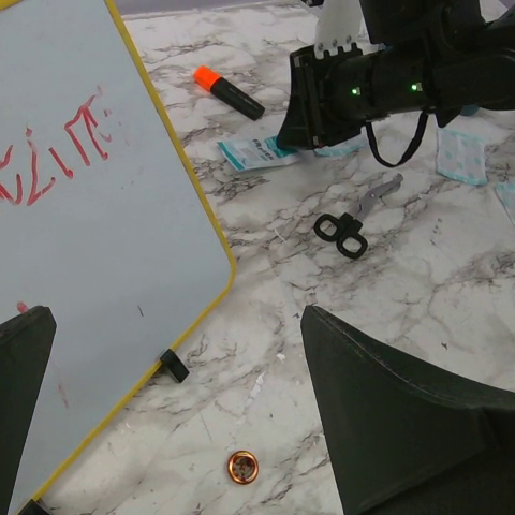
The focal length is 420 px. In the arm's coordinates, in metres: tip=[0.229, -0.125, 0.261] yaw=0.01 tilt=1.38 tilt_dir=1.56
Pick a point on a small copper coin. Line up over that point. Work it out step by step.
Small copper coin: pixel (244, 467)
Spot straight below the gripper: (166, 422)
Error right in the image: about 0.067 m
Error up in the image: about -0.036 m
Image right, in the arm's axes = (cos(yaw), sin(yaw)) = (cos(0.01), sin(0.01)) = (1.000, 0.010)
Image up, in the arm's axes = (-sin(yaw), cos(yaw)) = (-0.010, 1.000)
Move = error right * image right + error up * image up = 0.067 * (1.000, 0.010) + (-0.036) * (-0.010, 1.000) = (0.067, -0.035) m
Target = tip + move = (0.229, -0.125) + (0.067, -0.035) = (0.296, -0.160) m
Distance to move = sqrt(0.067^2 + (-0.035)^2) = 0.076 m
Lined up to begin with (within 0.02 m)? 0.076 >= 0.02, so no
